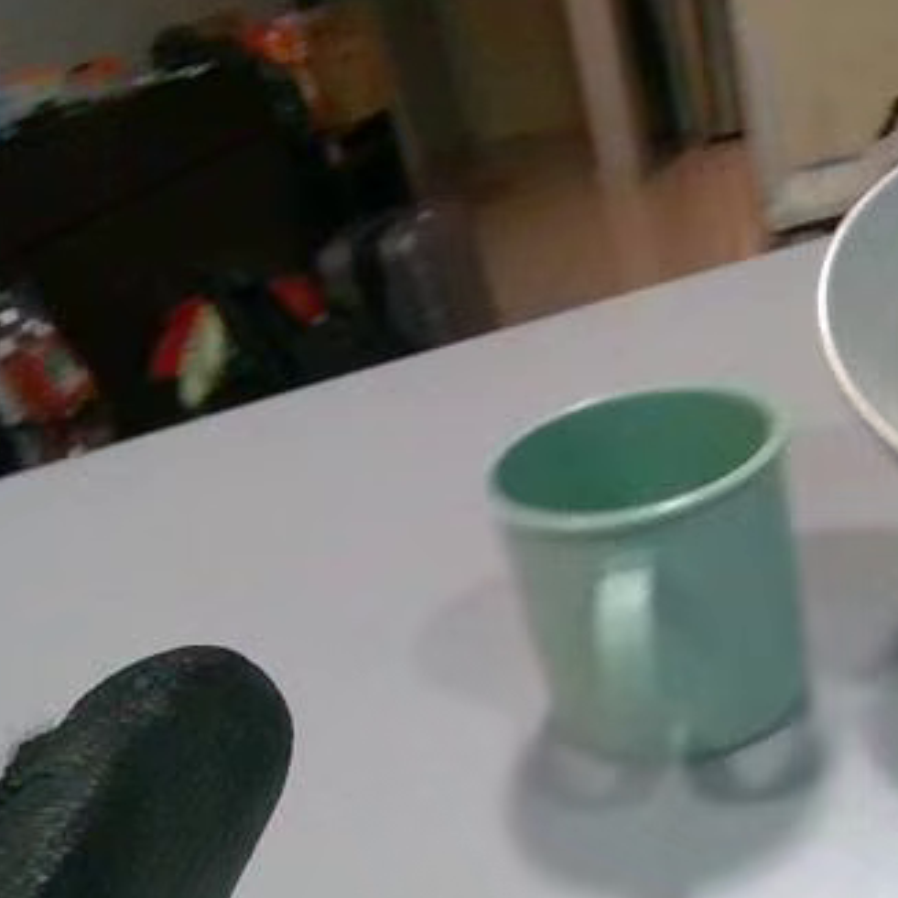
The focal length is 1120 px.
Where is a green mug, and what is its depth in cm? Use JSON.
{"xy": [676, 514], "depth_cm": 26.0}
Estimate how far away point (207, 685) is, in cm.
8.9
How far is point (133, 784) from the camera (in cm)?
7.4
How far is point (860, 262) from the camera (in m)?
0.31
